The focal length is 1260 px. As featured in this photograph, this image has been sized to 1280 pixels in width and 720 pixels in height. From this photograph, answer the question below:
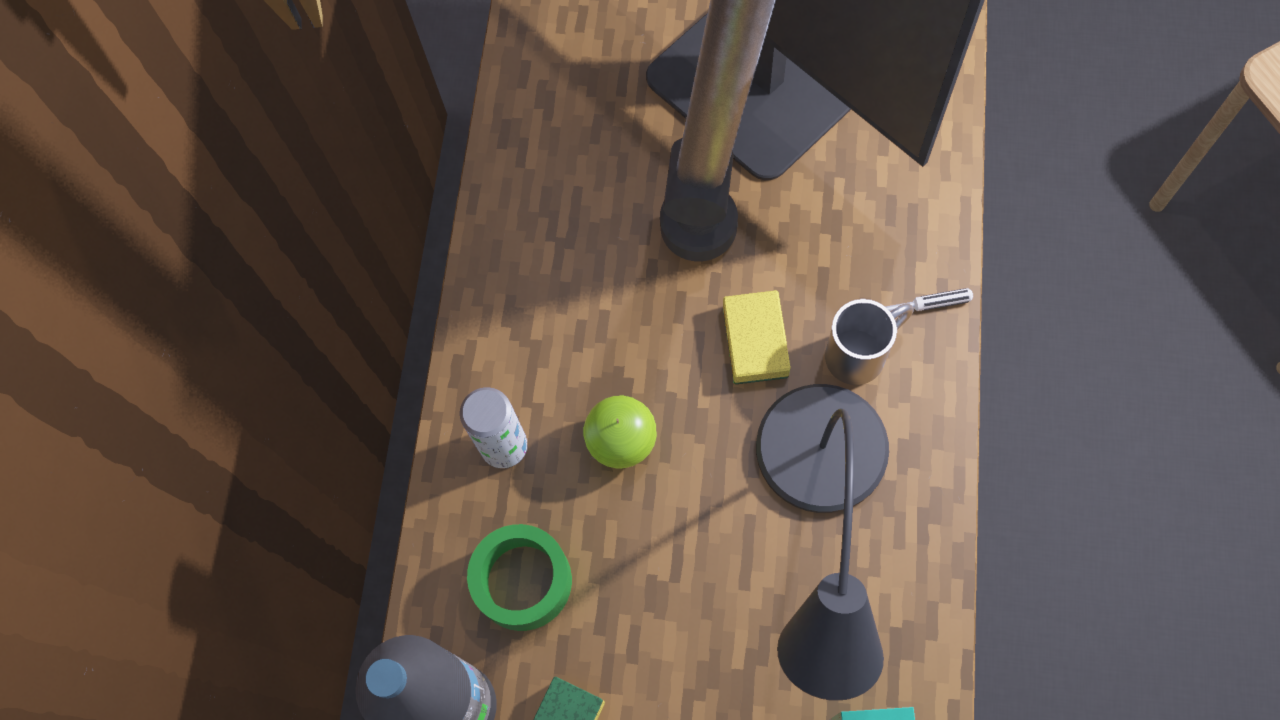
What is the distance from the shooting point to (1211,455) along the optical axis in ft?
7.343

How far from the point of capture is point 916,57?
1209 mm

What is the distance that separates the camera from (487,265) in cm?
148.2

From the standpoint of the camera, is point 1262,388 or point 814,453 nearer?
point 814,453

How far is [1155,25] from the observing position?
8.318 feet

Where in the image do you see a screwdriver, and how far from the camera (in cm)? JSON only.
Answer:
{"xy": [939, 300], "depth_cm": 142.5}

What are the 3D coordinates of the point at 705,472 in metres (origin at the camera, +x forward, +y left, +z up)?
(1.387, -0.072, -0.124)

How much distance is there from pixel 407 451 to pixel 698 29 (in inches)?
41.98

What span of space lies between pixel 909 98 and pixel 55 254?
2.729ft

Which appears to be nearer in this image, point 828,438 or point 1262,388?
point 828,438

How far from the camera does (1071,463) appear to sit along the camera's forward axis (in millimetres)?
2245

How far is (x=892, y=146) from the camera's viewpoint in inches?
59.45

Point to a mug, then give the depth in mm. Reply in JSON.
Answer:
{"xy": [863, 338], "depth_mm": 1426}

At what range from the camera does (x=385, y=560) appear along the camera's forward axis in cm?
224.4

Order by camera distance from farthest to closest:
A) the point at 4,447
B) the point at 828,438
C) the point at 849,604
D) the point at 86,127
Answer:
the point at 828,438, the point at 86,127, the point at 4,447, the point at 849,604

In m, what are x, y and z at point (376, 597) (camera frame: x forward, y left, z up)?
(2.222, 0.465, -0.419)

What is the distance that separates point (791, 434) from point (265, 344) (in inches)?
28.85

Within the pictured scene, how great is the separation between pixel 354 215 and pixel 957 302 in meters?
1.009

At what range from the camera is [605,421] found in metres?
1.337
